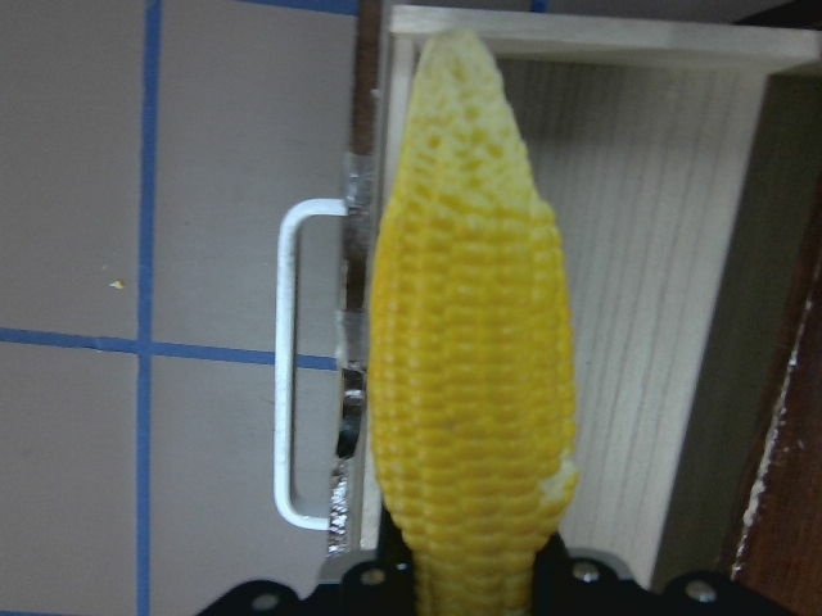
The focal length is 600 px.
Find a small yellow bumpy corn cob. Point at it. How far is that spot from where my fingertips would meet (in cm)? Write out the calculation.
Where the fingertips would meet: pixel (460, 523), depth ≈ 16.0 cm
Small yellow bumpy corn cob: pixel (472, 377), depth ≈ 11.5 cm
Forward = object depth − fingertip depth = 11.5 − 16.0 = -4.5 cm
Right of the fingertips ≈ -0.1 cm
Down from the fingertips ≈ -4.4 cm
Total distance = √(forward² + right² + down²) = √((-4.5)² + (-0.1)² + (-4.4)²) = 6.3 cm
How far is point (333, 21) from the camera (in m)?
0.380
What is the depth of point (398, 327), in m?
0.120
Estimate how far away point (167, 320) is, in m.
0.425
